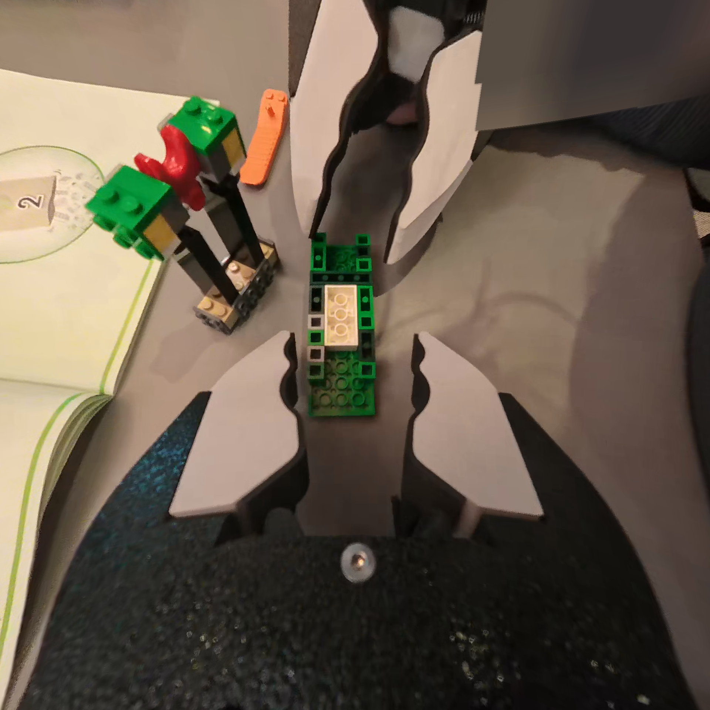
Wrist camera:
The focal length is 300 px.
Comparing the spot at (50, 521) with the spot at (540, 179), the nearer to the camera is the spot at (50, 521).
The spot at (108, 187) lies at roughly 0.08 meters from the camera.
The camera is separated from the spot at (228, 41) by 0.23 meters.
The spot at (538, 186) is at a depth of 0.20 meters.
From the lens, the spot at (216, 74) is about 0.21 meters away.
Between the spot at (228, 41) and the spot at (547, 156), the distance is 0.25 meters.
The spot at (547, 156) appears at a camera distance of 0.21 meters.
